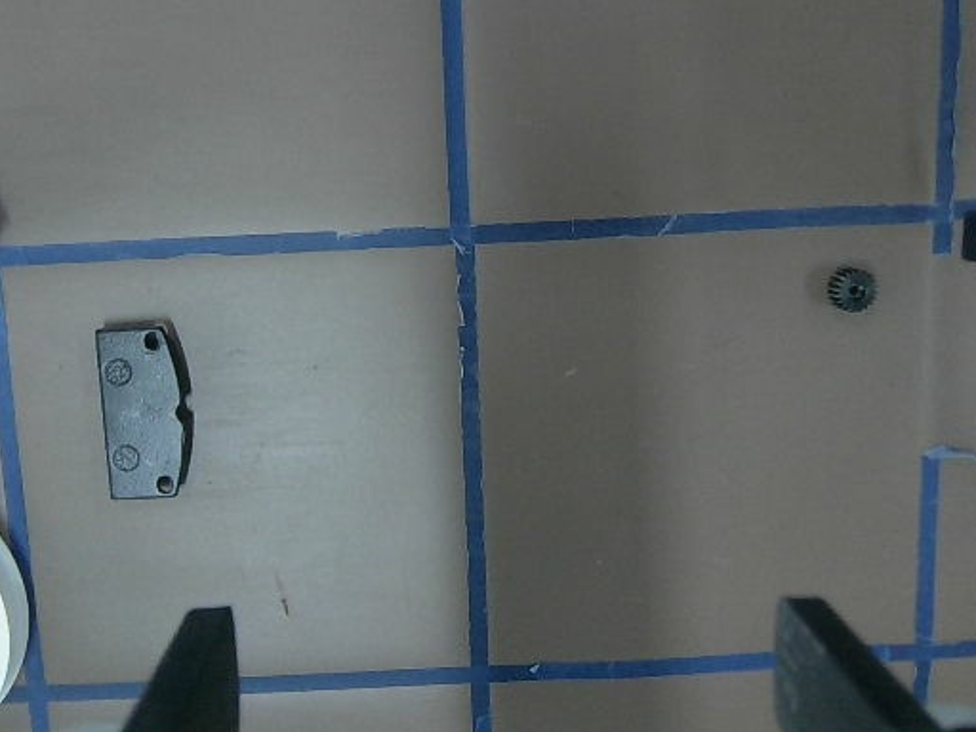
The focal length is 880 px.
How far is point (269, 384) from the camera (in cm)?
45.7
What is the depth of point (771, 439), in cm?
46.2
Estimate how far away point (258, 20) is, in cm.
43.0
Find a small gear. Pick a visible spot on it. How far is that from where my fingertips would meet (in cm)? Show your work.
Where the fingertips would meet: pixel (498, 621), depth ≈ 16.0 cm
Small gear: pixel (851, 286), depth ≈ 44.7 cm
Ahead = object depth − fingertip depth = 44.7 − 16.0 = 28.7 cm
Right of the fingertips ≈ 20.0 cm
Down from the fingertips ≈ -6.7 cm
Total distance = √(ahead² + right² + down²) = √(28.7² + 20.0² + (-6.7)²) = 35.6 cm
